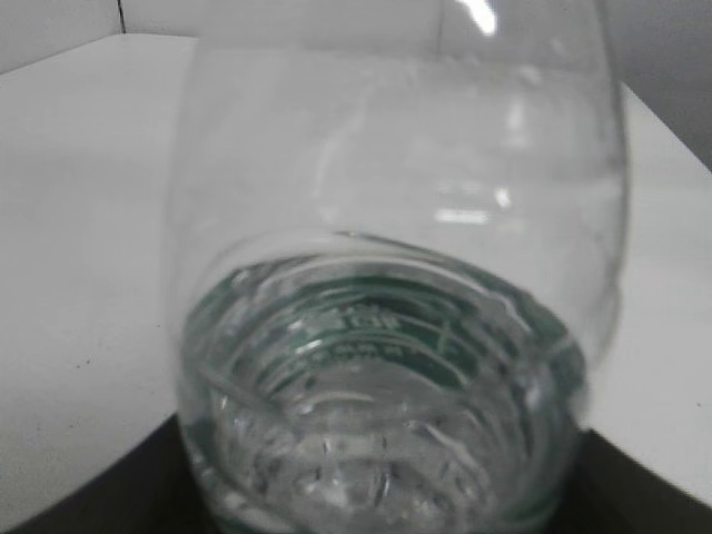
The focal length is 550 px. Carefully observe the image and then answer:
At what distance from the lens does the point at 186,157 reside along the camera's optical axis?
0.371m

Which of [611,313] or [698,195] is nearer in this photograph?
[611,313]

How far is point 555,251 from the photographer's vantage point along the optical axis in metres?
0.281

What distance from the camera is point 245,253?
0.269m

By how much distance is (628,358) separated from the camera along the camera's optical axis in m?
0.219

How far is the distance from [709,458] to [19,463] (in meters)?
0.218

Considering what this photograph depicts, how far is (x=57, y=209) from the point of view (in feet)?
0.975

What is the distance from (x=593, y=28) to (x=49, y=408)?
0.598m

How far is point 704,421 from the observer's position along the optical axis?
194 mm

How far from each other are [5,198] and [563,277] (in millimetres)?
299

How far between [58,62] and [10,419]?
45.5 cm

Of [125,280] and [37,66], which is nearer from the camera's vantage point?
[125,280]

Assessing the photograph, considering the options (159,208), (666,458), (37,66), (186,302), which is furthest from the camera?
(37,66)

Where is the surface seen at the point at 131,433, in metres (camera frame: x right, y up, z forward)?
(-0.073, -0.060, 0.179)

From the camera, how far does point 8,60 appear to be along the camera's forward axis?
19.66 inches

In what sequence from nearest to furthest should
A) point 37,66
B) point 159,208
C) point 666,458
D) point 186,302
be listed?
point 666,458
point 186,302
point 159,208
point 37,66

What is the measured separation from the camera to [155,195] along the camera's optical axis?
12.44 inches

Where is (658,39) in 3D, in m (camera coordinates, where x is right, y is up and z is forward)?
(0.312, 0.216, 0.570)

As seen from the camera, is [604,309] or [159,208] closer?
[604,309]

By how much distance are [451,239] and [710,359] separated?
125mm

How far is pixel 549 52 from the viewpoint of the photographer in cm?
58.2

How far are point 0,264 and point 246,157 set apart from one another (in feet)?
0.517

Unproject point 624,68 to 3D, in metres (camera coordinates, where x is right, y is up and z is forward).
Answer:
(0.291, 0.195, 0.598)
